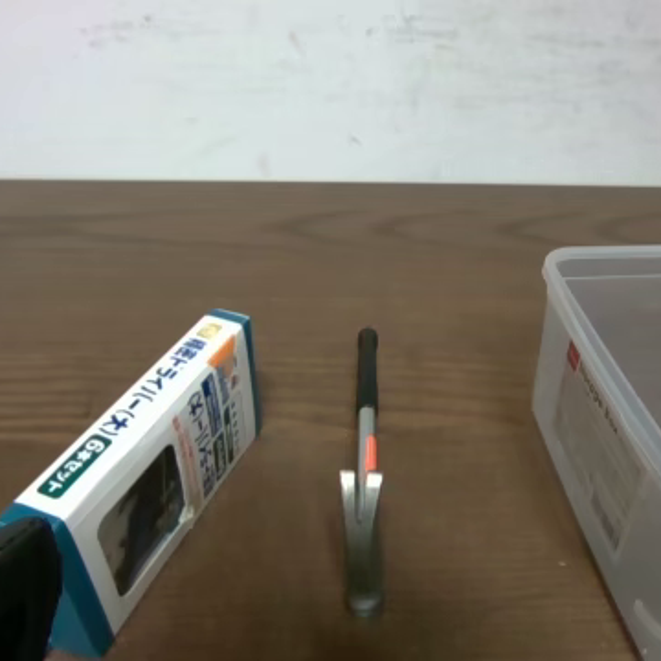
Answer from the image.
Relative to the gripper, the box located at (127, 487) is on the left.
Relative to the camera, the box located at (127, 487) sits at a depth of 21.8cm.
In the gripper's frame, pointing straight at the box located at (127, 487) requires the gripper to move down.
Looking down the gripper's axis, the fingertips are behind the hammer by 11.6cm.
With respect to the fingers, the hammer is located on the left.
